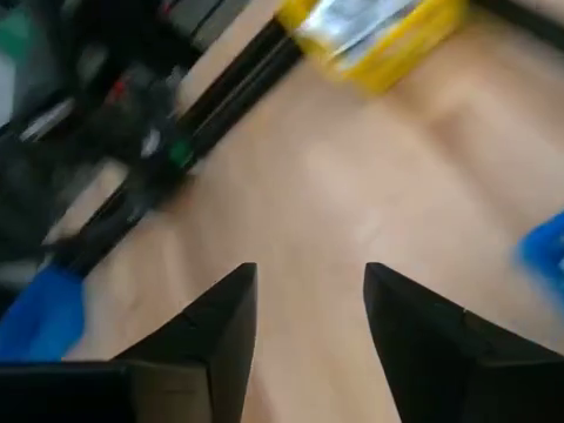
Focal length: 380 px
Input: Estimate the distance from the camera to the surface at [179, 309]. Report lengths in millimeters. Format: JSON
Output: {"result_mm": 418}
Input: Estimate the distance from the camera to the surface at [535, 222]. Report lengths in millimeters. Format: JSON
Output: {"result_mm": 237}
Input: Estimate the distance from the camera to the surface at [516, 340]. Report lengths in millimeters. Format: JSON
Output: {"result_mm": 63}
Input: Estimate the distance from the camera to the surface at [120, 232]. Report lengths in millimeters. Format: JSON
Output: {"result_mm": 537}
Input: Estimate the distance from the camera to the surface at [337, 45]. Report lengths in millimeters. Format: JSON
Output: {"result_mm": 340}
Input: Estimate the distance from the camera to the surface at [522, 79]. Report lengths in millimeters. Format: JSON
Output: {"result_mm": 271}
Input: Is distance camera to the surface at [62, 249] smaller than 290 mm? Format: JSON
Output: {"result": false}
